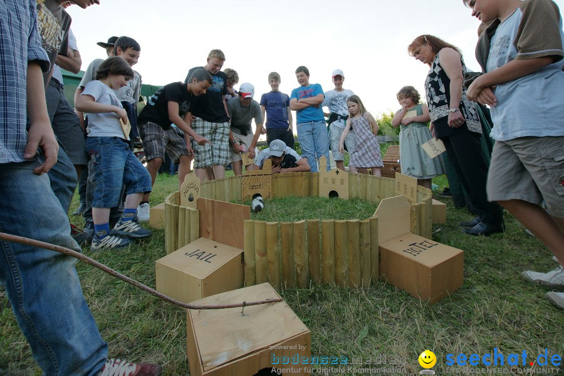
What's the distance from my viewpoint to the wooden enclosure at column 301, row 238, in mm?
2031
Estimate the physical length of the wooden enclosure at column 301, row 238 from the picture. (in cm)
142.2
